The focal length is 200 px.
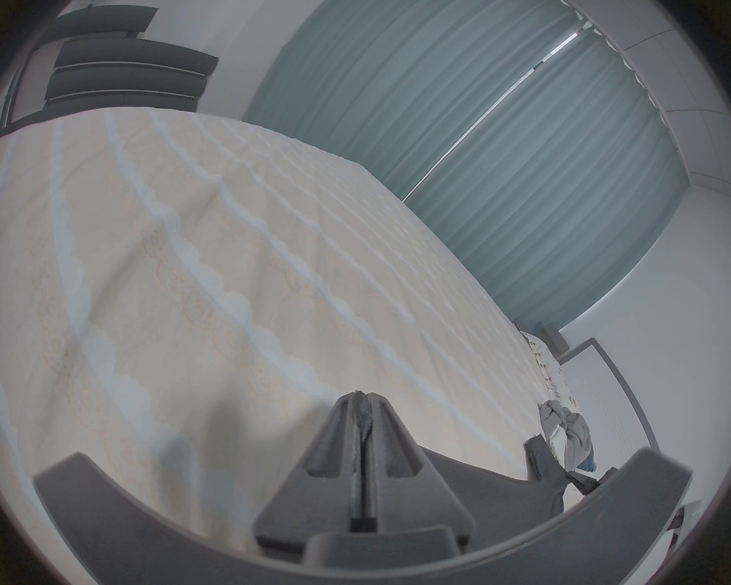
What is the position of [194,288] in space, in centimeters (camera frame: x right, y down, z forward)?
(-10.5, -0.2, 10.3)

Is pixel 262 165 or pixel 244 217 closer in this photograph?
pixel 244 217

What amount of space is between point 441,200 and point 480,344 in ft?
3.926

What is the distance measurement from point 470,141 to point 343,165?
3.281 feet

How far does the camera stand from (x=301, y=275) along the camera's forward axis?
0.581 ft

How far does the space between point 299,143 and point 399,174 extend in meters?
0.962

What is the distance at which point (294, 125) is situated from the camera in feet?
4.452

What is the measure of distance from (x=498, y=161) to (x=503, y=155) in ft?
0.178

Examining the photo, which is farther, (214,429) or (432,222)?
(432,222)

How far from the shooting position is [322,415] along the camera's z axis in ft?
0.366

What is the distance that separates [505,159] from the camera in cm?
104.8

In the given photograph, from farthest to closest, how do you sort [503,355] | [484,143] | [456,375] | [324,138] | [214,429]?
[324,138], [484,143], [503,355], [456,375], [214,429]

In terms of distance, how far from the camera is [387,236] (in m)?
0.428

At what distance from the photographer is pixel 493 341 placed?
1.622 feet

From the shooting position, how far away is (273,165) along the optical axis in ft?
0.957

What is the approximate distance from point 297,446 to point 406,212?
0.936 metres

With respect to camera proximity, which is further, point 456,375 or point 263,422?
point 456,375

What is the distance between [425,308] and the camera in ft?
1.033

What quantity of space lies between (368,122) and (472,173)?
81.5 cm

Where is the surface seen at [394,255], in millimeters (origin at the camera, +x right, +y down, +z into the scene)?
(54, -69, 377)

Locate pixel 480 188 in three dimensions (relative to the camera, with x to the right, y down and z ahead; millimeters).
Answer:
(778, -703, 1183)

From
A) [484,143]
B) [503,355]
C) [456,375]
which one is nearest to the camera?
[456,375]

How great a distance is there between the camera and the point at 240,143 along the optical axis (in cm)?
27.0
